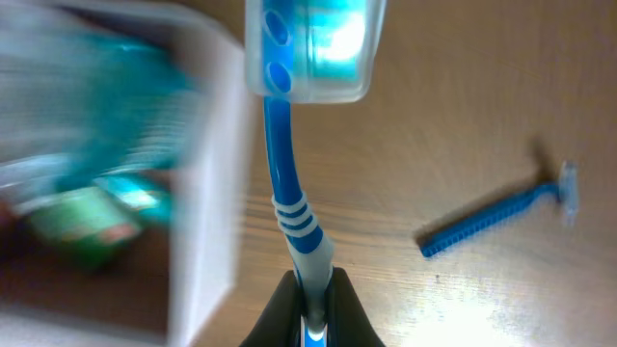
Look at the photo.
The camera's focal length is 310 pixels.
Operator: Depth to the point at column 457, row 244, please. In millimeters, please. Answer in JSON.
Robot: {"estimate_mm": 247}
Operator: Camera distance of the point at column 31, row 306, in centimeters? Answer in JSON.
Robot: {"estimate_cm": 20.3}
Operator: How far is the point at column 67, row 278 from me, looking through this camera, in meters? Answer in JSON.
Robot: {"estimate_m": 0.242}
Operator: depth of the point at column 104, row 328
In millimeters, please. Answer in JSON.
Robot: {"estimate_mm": 193}
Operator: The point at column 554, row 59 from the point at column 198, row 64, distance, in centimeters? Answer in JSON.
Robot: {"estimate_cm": 26.3}
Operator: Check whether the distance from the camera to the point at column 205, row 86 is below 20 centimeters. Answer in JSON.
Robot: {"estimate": false}
